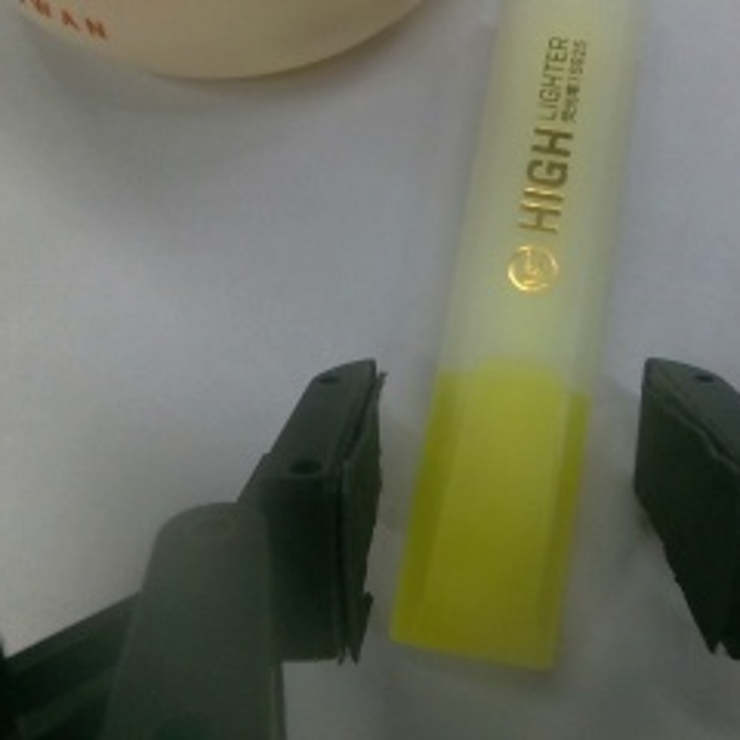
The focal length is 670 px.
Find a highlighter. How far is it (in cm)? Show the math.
Position in the image: (522, 383)
Edges: (449, 318), (596, 337)
Apparent size = √((596 − 449)² + (337 − 318)²) = 148 px
Real size ≈ 2.0 cm
Distance = focal length × real size ÷ apparent size = 670 × 2.0 ÷ 148 = 9.1 cm
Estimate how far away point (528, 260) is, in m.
0.09
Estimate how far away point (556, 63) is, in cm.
11.1
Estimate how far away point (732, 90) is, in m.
0.13
